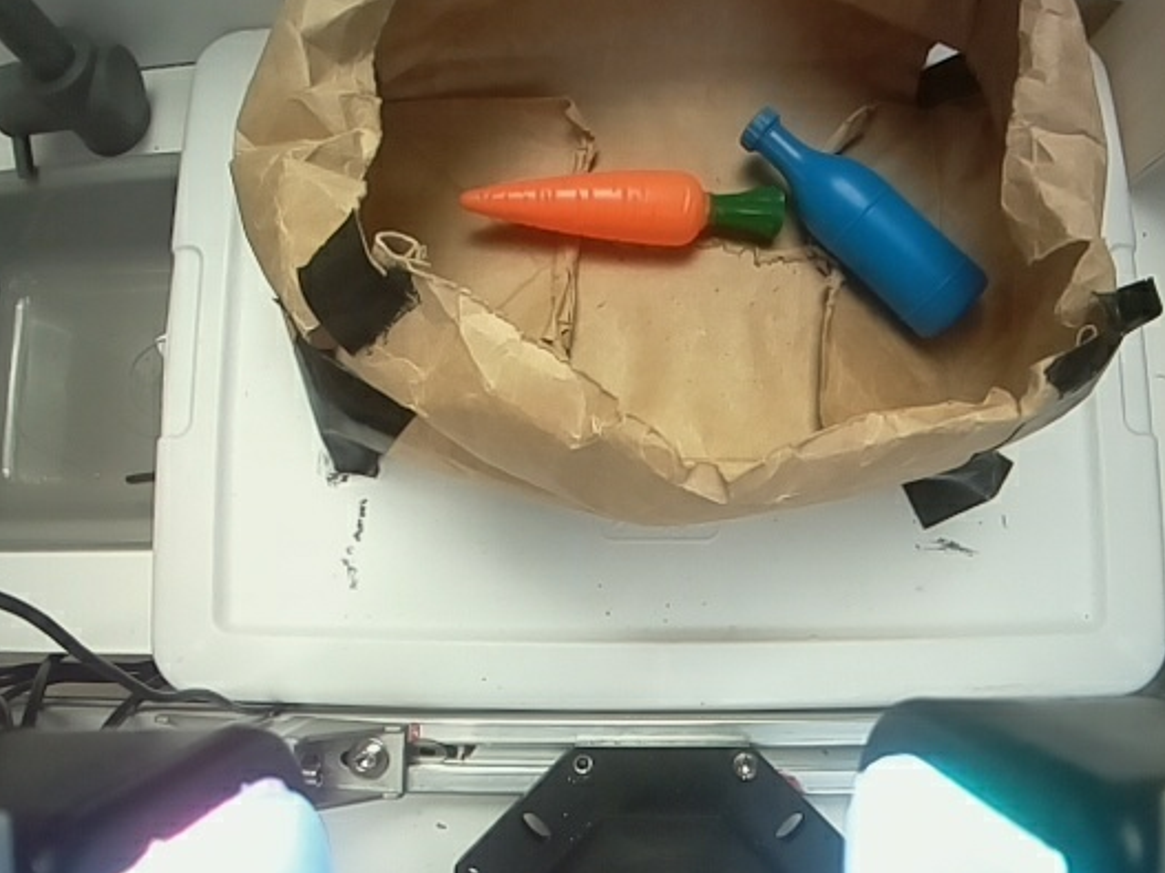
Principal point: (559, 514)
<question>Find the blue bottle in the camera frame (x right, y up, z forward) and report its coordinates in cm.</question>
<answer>(11.1, 11.5, 27.2)</answer>
